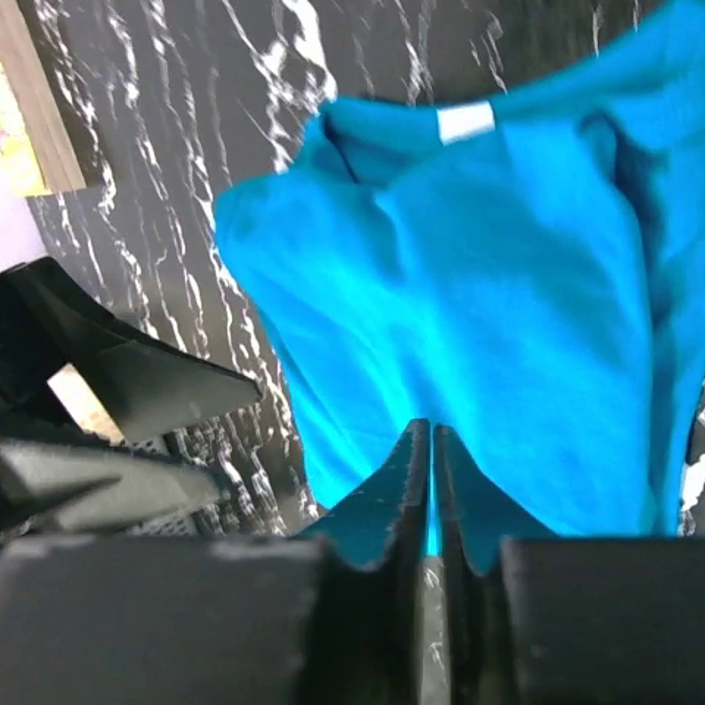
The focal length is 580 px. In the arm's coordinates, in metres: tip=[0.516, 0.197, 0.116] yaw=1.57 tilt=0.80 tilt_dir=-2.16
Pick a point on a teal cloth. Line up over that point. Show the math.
Teal cloth: pixel (510, 285)
Where the gripper would land: (543, 359)
Gap right in the image ~ -0.013 m
Gap up in the image ~ 0.022 m
Image right, in the arm's axes = (cos(yaw), sin(yaw)) = (cos(1.57), sin(1.57)) = (0.001, 1.000)
Image up, in the arm's axes = (-sin(yaw), cos(yaw)) = (-1.000, 0.001)
Move = gap right * image right + gap up * image up = -0.013 * (0.001, 1.000) + 0.022 * (-1.000, 0.001) = (-0.022, -0.013) m
Goal = tip + move = (0.516, 0.197) + (-0.022, -0.013) = (0.494, 0.184) m
Distance to move = sqrt((-0.022)**2 + (-0.013)**2) = 0.026 m
Already lined up (within 0.02 m)? 0.026 >= 0.02, so no
